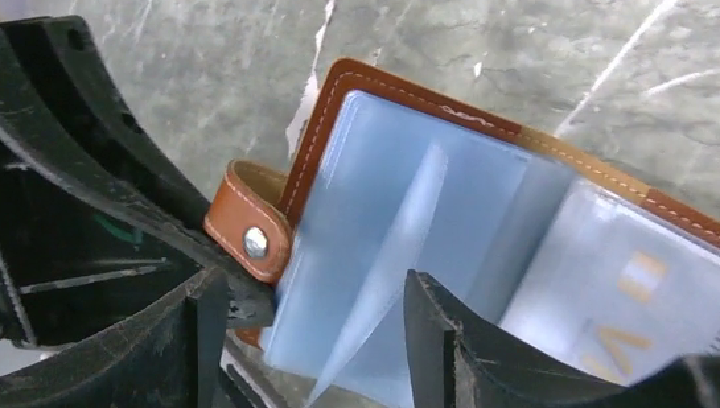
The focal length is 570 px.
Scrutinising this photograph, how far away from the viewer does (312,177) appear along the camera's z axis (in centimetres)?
16.2

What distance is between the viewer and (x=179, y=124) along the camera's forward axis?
34.0cm

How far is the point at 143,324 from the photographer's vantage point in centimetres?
10.3

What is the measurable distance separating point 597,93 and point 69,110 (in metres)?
0.162

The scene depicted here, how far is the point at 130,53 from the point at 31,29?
0.758ft

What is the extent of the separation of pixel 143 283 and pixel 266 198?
0.175 ft

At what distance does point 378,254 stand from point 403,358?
32 millimetres

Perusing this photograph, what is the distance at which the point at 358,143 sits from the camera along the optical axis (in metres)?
0.157

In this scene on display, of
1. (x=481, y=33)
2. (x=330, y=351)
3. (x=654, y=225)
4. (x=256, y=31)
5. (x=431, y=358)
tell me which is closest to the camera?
(x=431, y=358)

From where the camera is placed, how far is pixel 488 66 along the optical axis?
189 mm

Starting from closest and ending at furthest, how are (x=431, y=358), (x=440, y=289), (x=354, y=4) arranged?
(x=431, y=358), (x=440, y=289), (x=354, y=4)

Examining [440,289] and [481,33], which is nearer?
[440,289]

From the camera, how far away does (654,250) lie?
14.8cm

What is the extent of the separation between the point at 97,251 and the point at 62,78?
5.7 cm

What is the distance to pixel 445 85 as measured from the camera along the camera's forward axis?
0.200 meters

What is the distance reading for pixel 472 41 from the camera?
7.62 inches

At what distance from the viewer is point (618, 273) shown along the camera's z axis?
156 mm

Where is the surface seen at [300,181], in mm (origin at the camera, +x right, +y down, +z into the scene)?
(-17, -6, 164)

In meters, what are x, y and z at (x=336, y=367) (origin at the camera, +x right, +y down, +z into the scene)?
(-0.007, 0.048, 0.168)

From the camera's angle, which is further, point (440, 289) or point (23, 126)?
point (23, 126)

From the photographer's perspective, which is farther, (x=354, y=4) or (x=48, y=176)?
(x=354, y=4)

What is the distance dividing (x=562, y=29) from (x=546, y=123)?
28 millimetres

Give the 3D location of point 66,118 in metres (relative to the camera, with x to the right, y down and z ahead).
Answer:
(-0.095, -0.028, 0.182)
